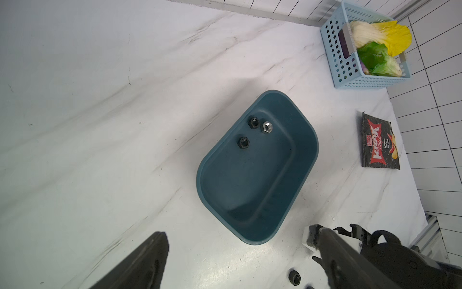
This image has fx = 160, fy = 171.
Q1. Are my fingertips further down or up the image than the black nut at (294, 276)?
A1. Up.

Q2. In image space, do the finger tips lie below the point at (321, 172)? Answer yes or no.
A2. Yes.

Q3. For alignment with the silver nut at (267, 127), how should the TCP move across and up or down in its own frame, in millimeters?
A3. 64 to the right, then 41 down

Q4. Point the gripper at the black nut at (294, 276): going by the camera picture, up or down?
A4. down

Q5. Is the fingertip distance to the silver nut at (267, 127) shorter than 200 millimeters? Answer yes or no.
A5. No.

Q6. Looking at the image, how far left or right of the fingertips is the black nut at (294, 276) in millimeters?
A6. 111 to the right

